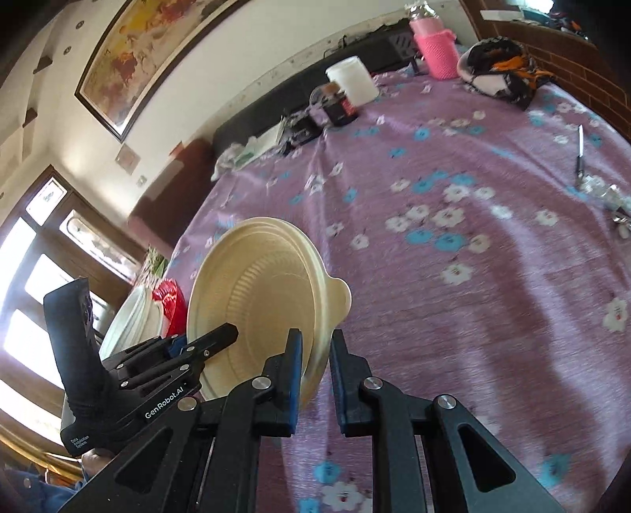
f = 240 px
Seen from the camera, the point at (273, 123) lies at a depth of 55.9 inches.
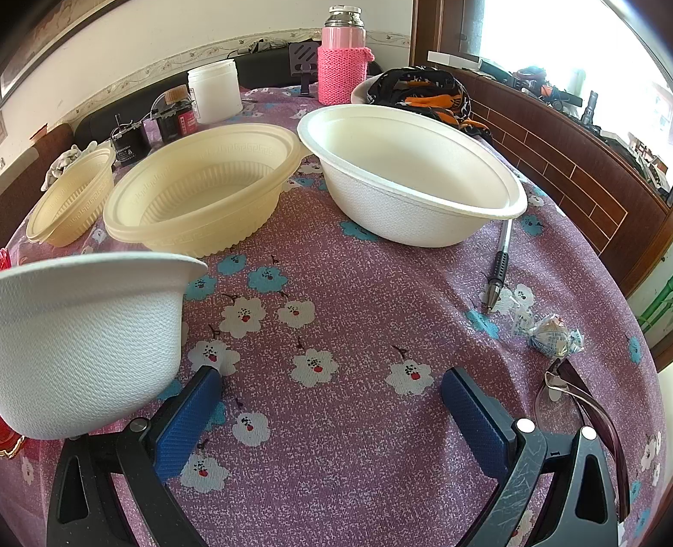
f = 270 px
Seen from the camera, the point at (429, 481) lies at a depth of 3.1 inches.
